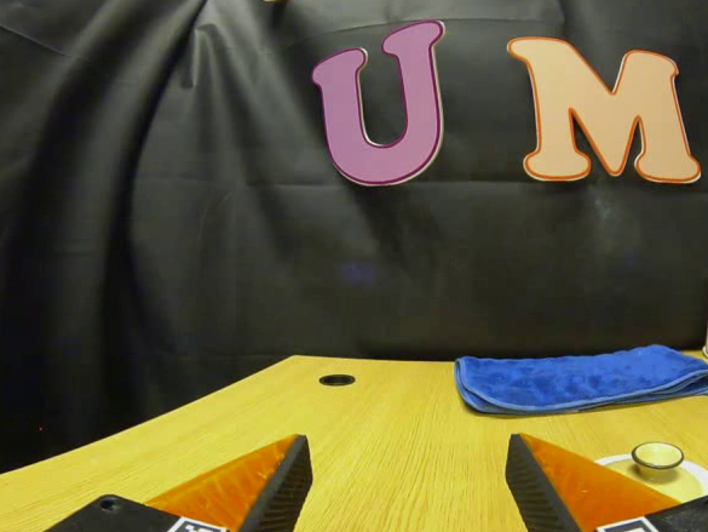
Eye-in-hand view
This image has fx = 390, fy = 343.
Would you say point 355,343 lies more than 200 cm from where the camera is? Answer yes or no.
no
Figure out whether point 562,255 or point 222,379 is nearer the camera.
point 562,255
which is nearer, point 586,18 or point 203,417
point 203,417
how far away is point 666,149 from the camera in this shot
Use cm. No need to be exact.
~45 cm
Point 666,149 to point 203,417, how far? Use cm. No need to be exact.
~79 cm
